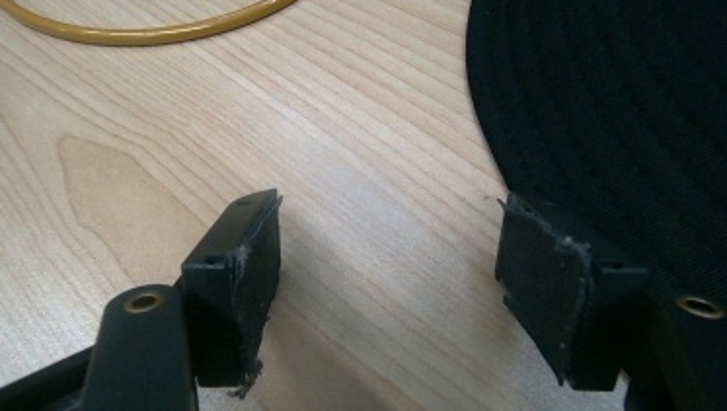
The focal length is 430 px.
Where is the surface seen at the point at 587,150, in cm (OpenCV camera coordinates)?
(6.1, -1.5, 11.6)

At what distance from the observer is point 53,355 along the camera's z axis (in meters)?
0.10

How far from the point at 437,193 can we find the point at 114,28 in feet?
0.45

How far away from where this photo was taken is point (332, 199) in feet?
0.40

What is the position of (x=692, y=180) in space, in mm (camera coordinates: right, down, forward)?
(80, -6, 106)

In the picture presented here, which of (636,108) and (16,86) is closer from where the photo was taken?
(636,108)

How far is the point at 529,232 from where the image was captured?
0.08 m

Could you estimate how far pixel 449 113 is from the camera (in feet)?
0.46

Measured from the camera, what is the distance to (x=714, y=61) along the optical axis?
11.4 centimetres

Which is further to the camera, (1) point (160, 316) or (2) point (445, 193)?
(2) point (445, 193)

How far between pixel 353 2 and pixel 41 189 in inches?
5.02

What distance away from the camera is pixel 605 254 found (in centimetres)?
6.8

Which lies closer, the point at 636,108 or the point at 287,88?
the point at 636,108

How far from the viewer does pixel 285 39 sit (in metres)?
0.16

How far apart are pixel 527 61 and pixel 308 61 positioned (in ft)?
0.24

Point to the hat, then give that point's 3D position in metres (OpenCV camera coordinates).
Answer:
(638, 117), at (0.073, -0.023, 0.115)

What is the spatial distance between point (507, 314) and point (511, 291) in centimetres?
1.1

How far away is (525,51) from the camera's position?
13.7 centimetres
